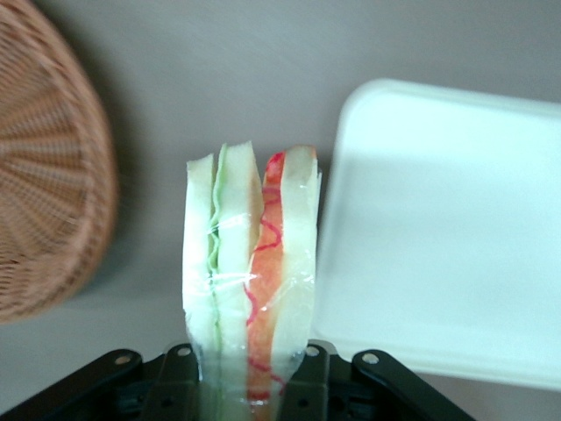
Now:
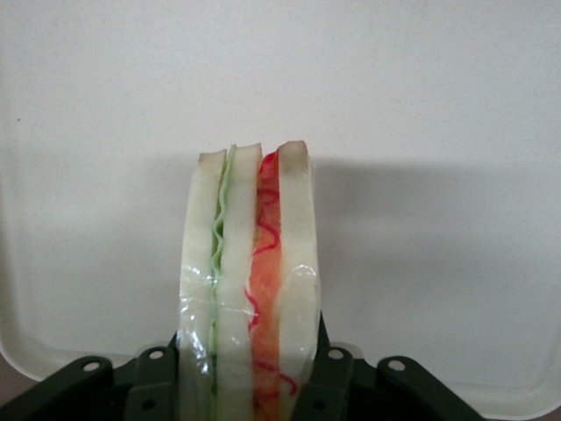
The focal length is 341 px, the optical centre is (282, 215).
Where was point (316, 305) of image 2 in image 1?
moved
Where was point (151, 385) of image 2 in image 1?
on the gripper
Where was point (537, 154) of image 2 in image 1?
out of view
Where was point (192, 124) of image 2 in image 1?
[460, 203]
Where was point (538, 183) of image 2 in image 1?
out of view
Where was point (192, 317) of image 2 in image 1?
moved
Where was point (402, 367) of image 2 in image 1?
on the gripper
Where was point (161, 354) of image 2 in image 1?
on the gripper
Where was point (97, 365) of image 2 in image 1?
on the gripper
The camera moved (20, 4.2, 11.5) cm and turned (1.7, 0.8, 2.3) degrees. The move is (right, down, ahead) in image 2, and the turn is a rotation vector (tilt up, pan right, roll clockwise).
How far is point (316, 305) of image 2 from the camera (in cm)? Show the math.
In image 1: it moved, so can't triangulate
Estimated depth ≈ 10.8 cm
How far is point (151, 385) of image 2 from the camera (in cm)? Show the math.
In image 1: it moves with the camera, so can't triangulate
Estimated depth ≈ 9.5 cm
